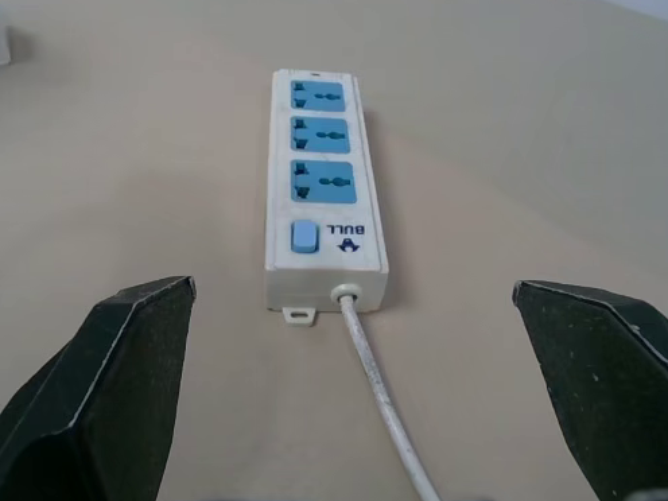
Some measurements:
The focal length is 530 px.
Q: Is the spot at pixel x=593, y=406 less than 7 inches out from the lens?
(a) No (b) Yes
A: b
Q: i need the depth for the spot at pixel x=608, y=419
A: 3 inches
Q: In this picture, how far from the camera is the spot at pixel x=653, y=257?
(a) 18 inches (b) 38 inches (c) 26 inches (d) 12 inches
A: d
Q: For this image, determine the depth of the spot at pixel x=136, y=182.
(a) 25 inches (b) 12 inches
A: b
